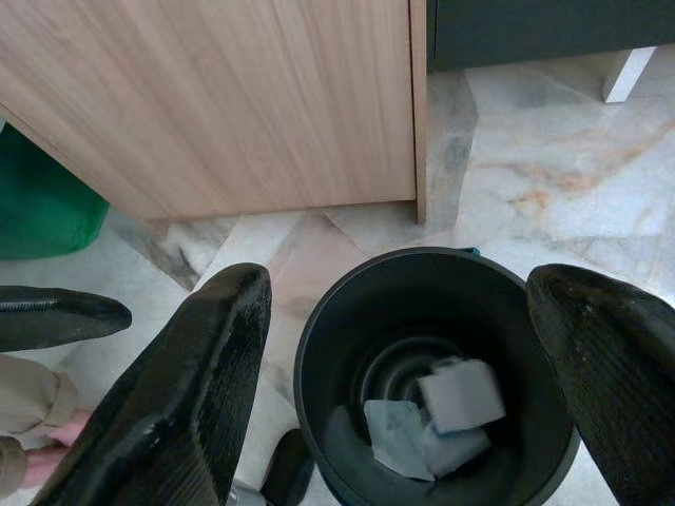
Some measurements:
Question: Can you tell how far pixel 430,446 is from the camera?
Answer: 0.649m

Question: Say which is nearer to the lens: pixel 204,198 or pixel 326,108.
Answer: pixel 326,108

Question: Relative to the camera, is pixel 409,205 nearer than pixel 547,312? (Y/N)
Answer: N

Question: If I drew a straight line from pixel 547,312 to pixel 326,108, how long would it be?
Answer: 0.493m

Question: What's the z-distance of pixel 600,70 from the camera?
Answer: 0.881m

Question: What is the distance between the camera and pixel 654,179?
Answer: 0.772m

